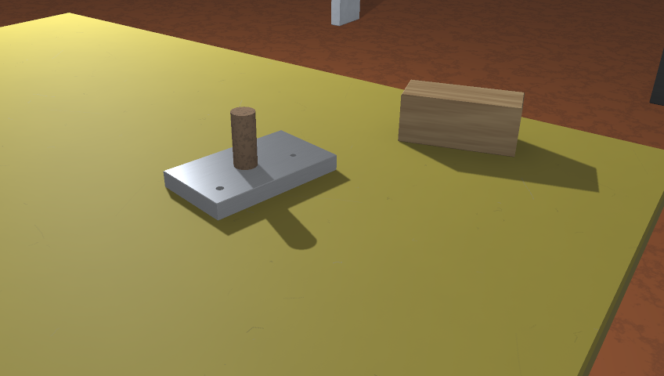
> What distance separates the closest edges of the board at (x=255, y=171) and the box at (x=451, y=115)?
approximately 8.4 cm
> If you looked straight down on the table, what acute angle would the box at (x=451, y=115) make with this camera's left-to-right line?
approximately 17°
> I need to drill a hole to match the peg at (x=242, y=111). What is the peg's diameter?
approximately 2.0 cm
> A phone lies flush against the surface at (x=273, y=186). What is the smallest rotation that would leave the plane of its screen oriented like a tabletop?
approximately 90°
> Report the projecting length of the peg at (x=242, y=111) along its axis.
approximately 4.6 cm
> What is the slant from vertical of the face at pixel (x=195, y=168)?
approximately 90°
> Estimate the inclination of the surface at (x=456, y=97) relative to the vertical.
approximately 88°
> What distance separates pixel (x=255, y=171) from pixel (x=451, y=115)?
approximately 18.7 cm
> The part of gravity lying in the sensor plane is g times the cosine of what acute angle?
approximately 28°
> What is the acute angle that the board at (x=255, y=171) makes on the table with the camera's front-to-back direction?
approximately 45°
